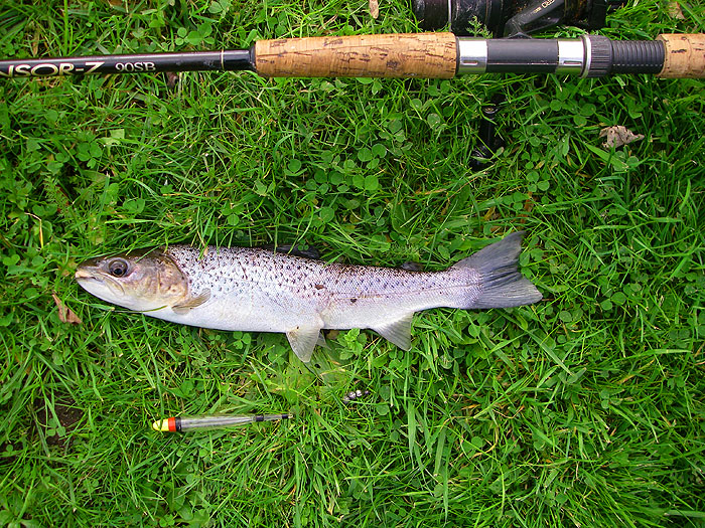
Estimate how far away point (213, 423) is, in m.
0.536
